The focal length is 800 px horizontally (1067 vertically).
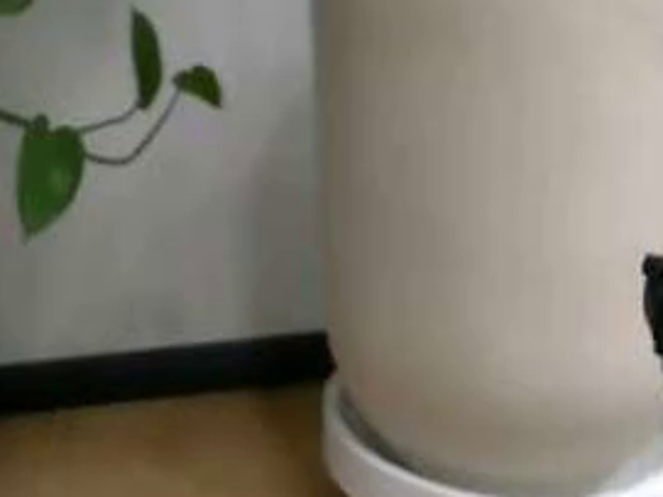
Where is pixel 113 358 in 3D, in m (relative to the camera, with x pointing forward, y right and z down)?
(1.184, -0.337, 0.128)

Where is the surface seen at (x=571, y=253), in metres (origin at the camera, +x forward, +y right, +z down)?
(0.703, 0.198, 0.004)

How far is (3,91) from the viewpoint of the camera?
108.9 centimetres

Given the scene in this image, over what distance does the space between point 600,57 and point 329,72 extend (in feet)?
0.828

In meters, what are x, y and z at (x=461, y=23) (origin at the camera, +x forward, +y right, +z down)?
(0.683, 0.104, -0.140)

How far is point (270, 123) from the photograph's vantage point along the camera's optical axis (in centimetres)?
117.7

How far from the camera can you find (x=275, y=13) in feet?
3.777

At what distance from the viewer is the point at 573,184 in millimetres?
692

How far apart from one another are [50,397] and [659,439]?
32.60 inches

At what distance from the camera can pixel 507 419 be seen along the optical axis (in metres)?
0.741

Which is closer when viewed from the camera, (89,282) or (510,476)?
(510,476)

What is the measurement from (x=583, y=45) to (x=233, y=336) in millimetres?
688

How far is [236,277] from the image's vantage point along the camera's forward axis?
1205 millimetres

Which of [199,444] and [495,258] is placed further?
[199,444]

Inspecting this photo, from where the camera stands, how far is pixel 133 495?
38.41 inches

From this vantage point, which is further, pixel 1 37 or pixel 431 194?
pixel 1 37

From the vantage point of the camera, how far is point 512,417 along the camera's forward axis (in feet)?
2.423

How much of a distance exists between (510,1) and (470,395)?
26.1 cm

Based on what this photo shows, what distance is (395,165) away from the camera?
74.0 cm

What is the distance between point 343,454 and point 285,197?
1.383 feet

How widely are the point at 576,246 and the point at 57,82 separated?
0.744 meters
